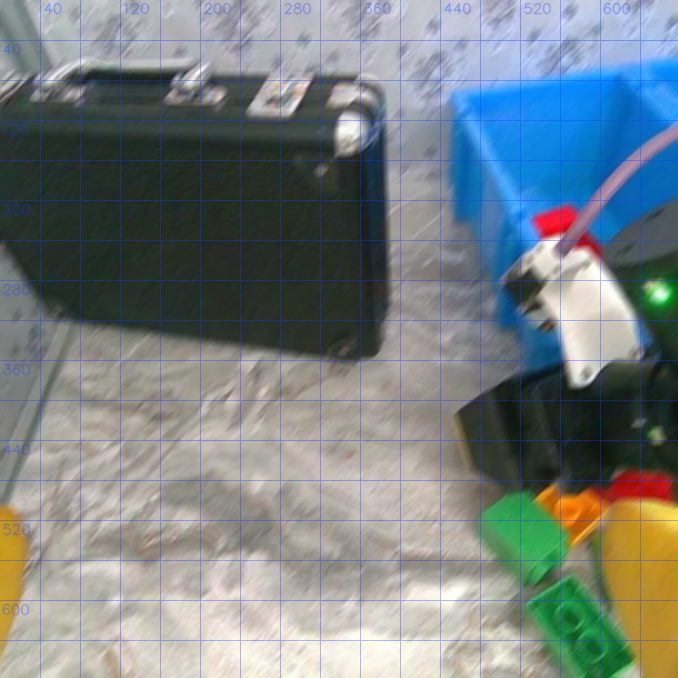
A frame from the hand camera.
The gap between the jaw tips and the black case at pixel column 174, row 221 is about 323 mm.
